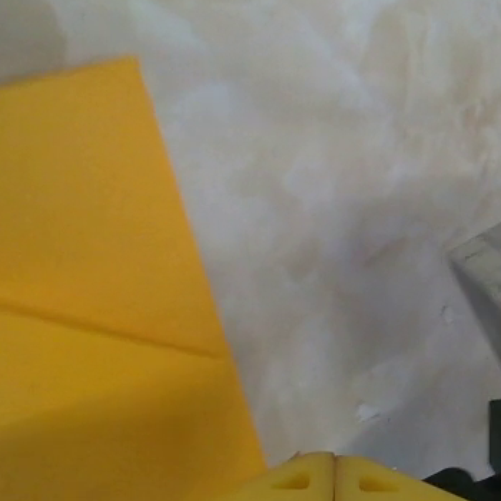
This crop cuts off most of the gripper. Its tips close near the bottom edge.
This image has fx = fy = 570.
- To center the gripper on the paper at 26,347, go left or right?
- That's left.
